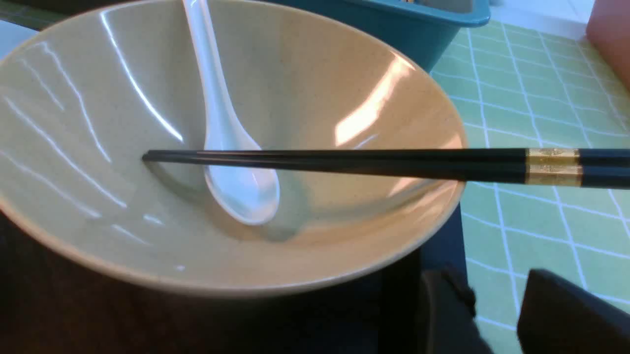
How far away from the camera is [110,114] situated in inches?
9.75

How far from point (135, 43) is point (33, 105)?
73mm

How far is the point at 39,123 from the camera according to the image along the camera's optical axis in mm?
211

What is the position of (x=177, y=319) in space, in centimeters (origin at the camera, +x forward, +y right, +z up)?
(21.4, -7.0, -6.4)

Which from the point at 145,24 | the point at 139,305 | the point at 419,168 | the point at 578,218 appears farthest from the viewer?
the point at 578,218

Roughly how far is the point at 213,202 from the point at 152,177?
0.036 m

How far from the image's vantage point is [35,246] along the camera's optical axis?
0.760ft

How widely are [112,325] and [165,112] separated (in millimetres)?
127

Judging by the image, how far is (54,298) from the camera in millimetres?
215

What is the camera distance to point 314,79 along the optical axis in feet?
0.922

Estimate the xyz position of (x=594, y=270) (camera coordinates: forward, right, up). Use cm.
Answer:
(28.9, 17.4, -5.5)

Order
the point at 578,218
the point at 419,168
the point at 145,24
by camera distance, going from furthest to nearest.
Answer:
the point at 578,218 → the point at 145,24 → the point at 419,168

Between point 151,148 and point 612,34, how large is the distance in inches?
20.93

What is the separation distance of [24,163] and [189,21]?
12.6cm

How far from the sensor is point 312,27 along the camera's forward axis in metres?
0.280

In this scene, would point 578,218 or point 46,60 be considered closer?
point 46,60

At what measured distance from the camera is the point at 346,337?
0.220 metres

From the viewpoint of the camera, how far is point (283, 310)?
225 millimetres

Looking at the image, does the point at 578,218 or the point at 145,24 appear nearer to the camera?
the point at 145,24

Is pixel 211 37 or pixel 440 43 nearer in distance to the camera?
pixel 211 37

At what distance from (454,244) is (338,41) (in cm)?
14.1

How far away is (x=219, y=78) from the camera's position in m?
0.266

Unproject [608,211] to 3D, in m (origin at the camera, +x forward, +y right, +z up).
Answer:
(0.331, 0.209, -0.019)
